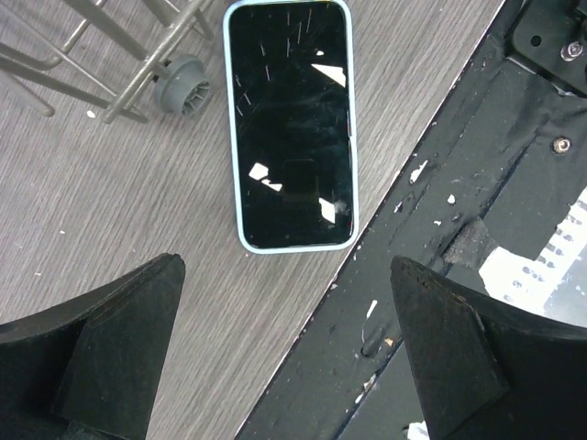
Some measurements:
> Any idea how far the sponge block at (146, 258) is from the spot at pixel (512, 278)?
I can't spot any sponge block.
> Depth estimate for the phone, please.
That's 21.8 cm.
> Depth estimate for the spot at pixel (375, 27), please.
Estimated at 22.0 cm.
